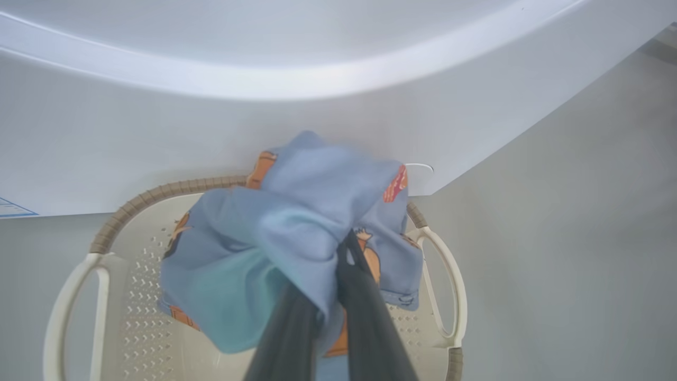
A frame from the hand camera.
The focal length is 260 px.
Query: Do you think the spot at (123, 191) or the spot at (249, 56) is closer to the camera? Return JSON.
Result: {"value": "spot at (249, 56)"}
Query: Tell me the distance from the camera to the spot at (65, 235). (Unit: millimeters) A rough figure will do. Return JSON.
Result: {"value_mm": 282}
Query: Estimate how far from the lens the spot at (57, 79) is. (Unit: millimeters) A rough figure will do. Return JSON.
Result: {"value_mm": 132}
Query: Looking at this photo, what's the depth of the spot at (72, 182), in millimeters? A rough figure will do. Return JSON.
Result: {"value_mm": 202}
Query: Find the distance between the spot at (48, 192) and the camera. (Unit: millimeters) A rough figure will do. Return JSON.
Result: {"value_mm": 206}
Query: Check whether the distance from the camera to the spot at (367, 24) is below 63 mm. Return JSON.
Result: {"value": false}
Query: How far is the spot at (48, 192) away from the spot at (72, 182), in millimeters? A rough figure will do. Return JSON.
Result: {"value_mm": 29}
